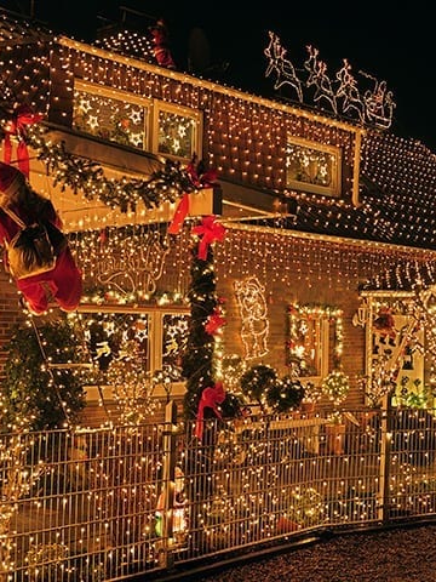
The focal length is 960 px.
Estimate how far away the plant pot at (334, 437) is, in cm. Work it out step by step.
Opposite edges: (336, 423), (336, 455)
Real span ~ 30.2 cm
Span in the image = 455 - 423 = 32 px
Distance from the camera = focal length * real span / span in the image = 960 * 30.2 / 32 = 906.0 cm
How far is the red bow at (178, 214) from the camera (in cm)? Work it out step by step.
Opposite edges: (187, 194), (173, 234)
Real span ~ 38.9 cm
Span in the image = sqrt((187 - 173)**2 + (234 - 194)**2) = 42 px
Distance from the camera = focal length * real span / span in the image = 960 * 38.9 / 42 = 889.1 cm
